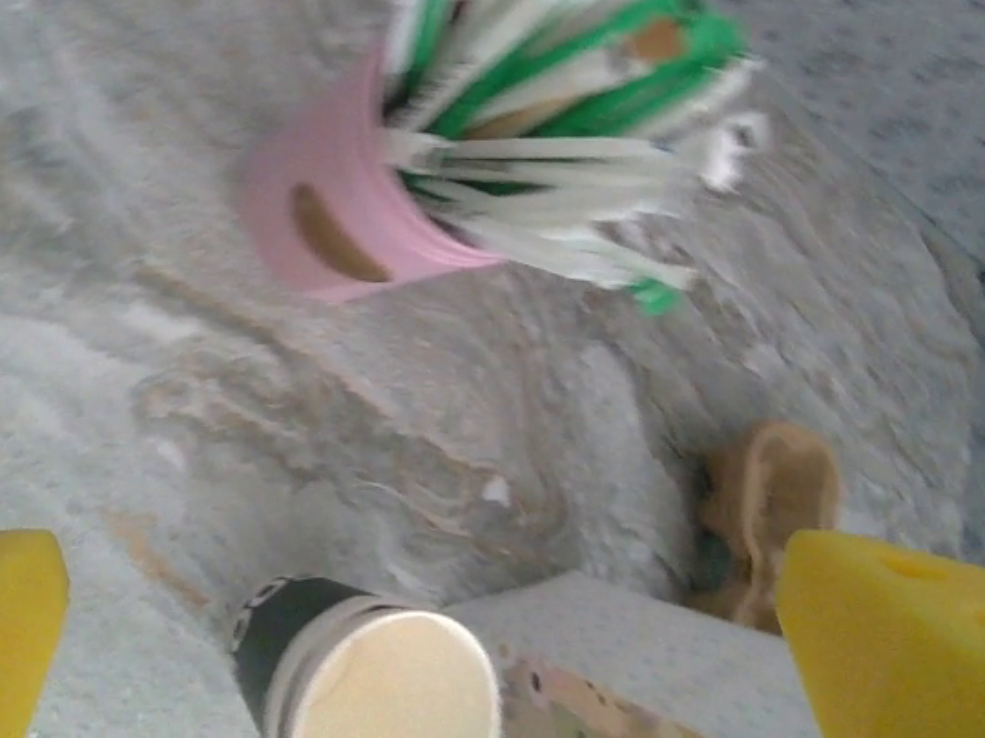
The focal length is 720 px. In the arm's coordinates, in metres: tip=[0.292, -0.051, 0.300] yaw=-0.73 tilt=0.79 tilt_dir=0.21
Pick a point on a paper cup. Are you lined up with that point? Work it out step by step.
Paper cup: at (338, 660)
Going straight down, the gripper lands at: (112, 461)
Offset right in the picture ≈ 0.065 m
Offset up in the picture ≈ -0.067 m
Picture right, in the arm's axes = (cos(yaw), sin(yaw)) = (cos(-0.73), sin(-0.73)) = (0.745, -0.667)
Picture up, in the arm's axes = (-sin(yaw), cos(yaw)) = (0.667, 0.745)
Move = offset right × picture right + offset up × picture up = 0.065 × (0.745, -0.667) + (-0.067) × (0.667, 0.745) = (0.004, -0.093) m
Goal = tip + move = (0.292, -0.051) + (0.004, -0.093) = (0.296, -0.144) m
Length of the move = √(0.004² + (-0.093)²) = 0.093 m
Lined up (within 0.02 m)? 0.093 ≥ 0.02, so no
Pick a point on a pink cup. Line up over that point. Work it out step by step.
Pink cup: at (338, 228)
Going straight down, the gripper lands at: (112, 461)
Offset right in the picture ≈ 0.069 m
Offset up in the picture ≈ 0.099 m
Picture right, in the arm's axes = (cos(yaw), sin(yaw)) = (cos(-0.73), sin(-0.73)) = (0.745, -0.667)
Picture up, in the arm's axes = (-sin(yaw), cos(yaw)) = (0.667, 0.745)
Move = offset right × picture right + offset up × picture up = 0.069 × (0.745, -0.667) + 0.099 × (0.667, 0.745) = (0.117, 0.028) m
Goal = tip + move = (0.292, -0.051) + (0.117, 0.028) = (0.409, -0.023) m
Length of the move = √(0.117² + 0.028²) = 0.120 m
Lined up before moving (within 0.02 m)? 0.120 ≥ 0.02, so no
